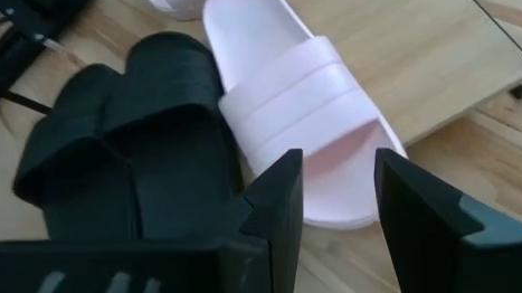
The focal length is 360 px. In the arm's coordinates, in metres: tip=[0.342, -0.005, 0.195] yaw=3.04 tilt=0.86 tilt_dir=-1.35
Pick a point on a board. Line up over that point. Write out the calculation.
Board: pixel (435, 45)
Where the gripper would land: (413, 229)
Error right in the picture ~ 0.037 m
Error up in the picture ~ 0.137 m
Picture right, in the arm's axes = (cos(yaw), sin(yaw)) = (cos(3.04), sin(3.04)) = (-0.995, 0.101)
Picture up, in the arm's axes = (-sin(yaw), cos(yaw)) = (-0.101, -0.995)
Move = error right * picture right + error up * picture up = 0.037 * (-0.995, 0.101) + 0.137 * (-0.101, -0.995) = (-0.051, -0.133) m
Goal = tip + move = (0.342, -0.005) + (-0.051, -0.133) = (0.291, -0.138) m
Distance to move = sqrt((-0.051)**2 + (-0.133)**2) = 0.142 m
Lined up before moving (within 0.02 m)? 0.142 >= 0.02, so no
